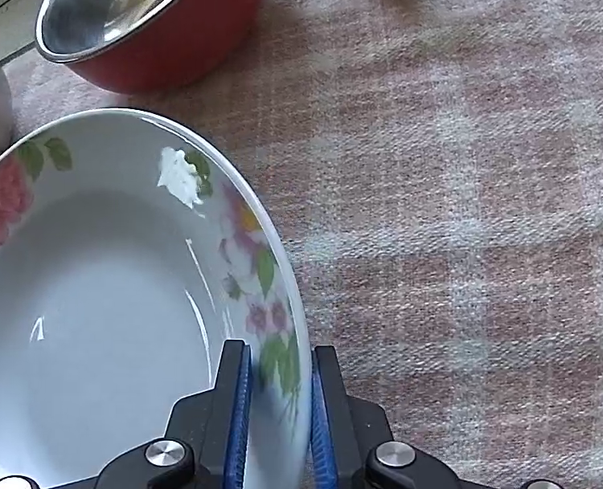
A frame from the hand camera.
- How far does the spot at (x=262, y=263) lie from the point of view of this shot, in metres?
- Its depth is about 0.123 metres.
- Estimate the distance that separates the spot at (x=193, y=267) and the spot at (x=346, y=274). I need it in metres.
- Somewhere around 0.051 metres.
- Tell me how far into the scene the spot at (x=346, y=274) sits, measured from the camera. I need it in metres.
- Roughly 0.168 metres.
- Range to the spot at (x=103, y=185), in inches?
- Close to 6.4 inches.
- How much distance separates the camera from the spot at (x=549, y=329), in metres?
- 0.140 metres from the camera.
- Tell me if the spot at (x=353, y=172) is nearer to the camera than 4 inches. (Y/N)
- N
